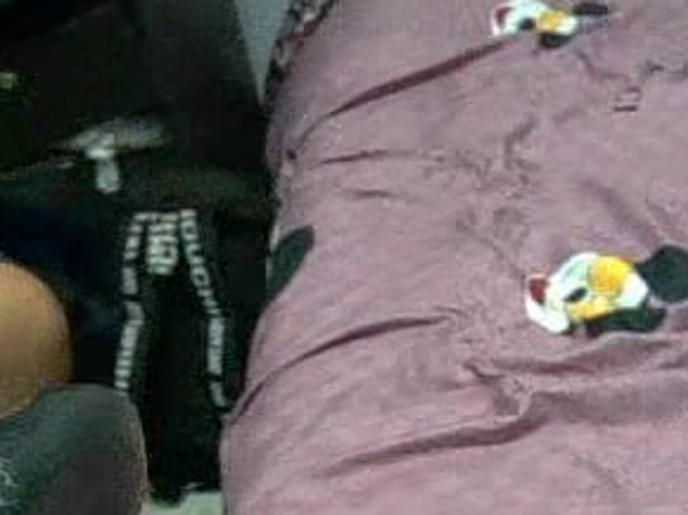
Work out which of the spot at (570, 70) and the spot at (39, 497) is closer to the camera.

the spot at (39, 497)

In terms of distance from the camera, by what margin does the spot at (629, 217) exceed the spot at (613, 345) in centimeters?

13.3 centimetres

Taking 190 centimetres as the threshold, is the spot at (179, 378) beyond it from the camera?

no

How far away does the spot at (300, 407) sit from the point where this was shot in centimeters?

64.4 centimetres

how far away is the spot at (473, 276) from the camera in this shot
[centimeters]

71.3 centimetres

How far are the spot at (179, 378) and the spot at (473, 276) from each other in centimeters?

50.2 centimetres

